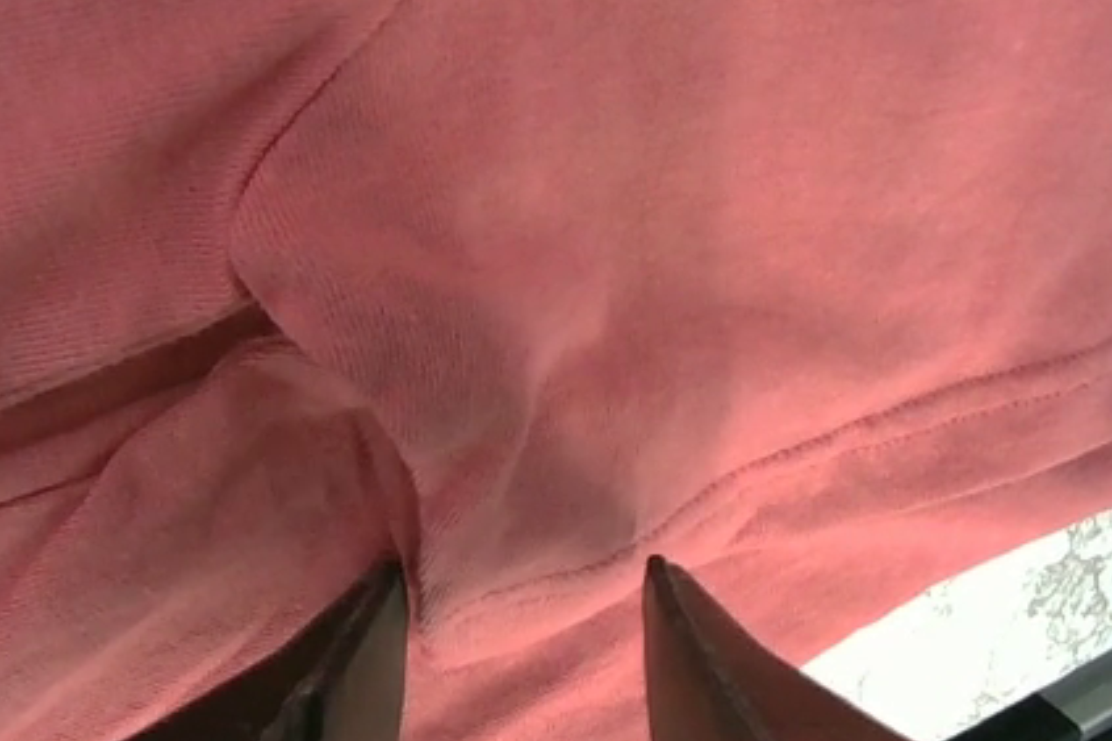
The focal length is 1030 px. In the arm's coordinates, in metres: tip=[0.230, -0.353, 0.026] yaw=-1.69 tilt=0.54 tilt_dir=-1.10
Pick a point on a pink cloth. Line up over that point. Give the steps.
Pink cloth: at (195, 222)
Going straight down, the gripper lands at: (508, 579)
Error right in the image ≈ -0.034 m
Error up in the image ≈ 0.059 m
Image right, in the arm's axes = (cos(yaw), sin(yaw)) = (cos(-1.69), sin(-1.69)) = (-0.119, -0.993)
Image up, in the arm's axes = (-sin(yaw), cos(yaw)) = (0.993, -0.119)
Move = error right · image right + error up · image up = -0.034 · (-0.119, -0.993) + 0.059 · (0.993, -0.119) = (0.063, 0.027) m
New position = tip + move = (0.230, -0.353) + (0.063, 0.027) = (0.293, -0.326) m
Length of the move = √(0.063² + 0.027²) = 0.069 m
Lined up before moving (within 0.02 m)? 0.069 ≥ 0.02, so no
